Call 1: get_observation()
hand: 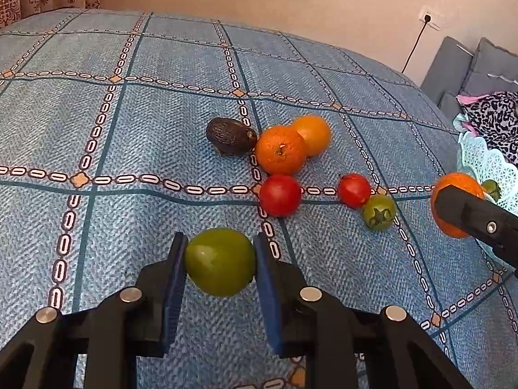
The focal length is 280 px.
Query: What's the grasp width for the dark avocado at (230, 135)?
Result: 3.7 cm
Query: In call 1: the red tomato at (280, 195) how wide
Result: 2.9 cm
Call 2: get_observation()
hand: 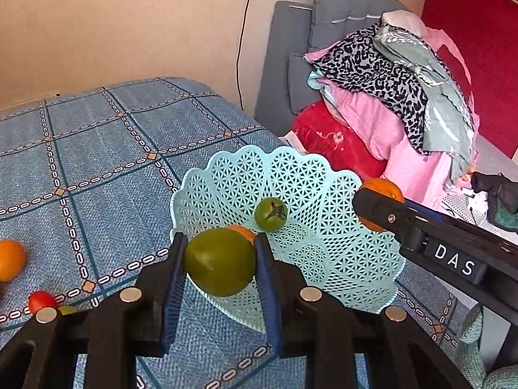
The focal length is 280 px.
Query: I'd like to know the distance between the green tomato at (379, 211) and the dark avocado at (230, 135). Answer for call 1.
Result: 12.4 cm
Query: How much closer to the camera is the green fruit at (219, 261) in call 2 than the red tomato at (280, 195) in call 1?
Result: 7.5 cm
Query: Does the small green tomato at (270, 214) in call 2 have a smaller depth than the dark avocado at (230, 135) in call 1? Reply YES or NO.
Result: NO
